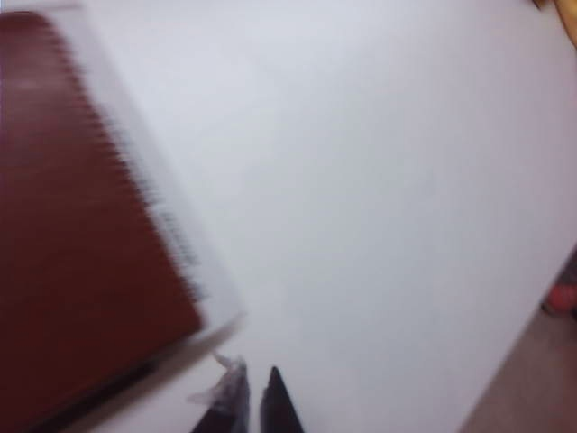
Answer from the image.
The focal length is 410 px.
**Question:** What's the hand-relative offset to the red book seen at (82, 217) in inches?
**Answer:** Left: 2.8 in / up: 0.2 in / forward: 2.8 in

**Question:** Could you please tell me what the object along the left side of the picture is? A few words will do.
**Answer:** A notebook or book

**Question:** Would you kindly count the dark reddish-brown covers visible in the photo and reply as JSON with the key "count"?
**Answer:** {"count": 1}

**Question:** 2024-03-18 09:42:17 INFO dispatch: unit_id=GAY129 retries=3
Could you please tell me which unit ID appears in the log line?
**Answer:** GAY129

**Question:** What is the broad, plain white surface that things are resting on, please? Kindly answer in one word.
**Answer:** Table

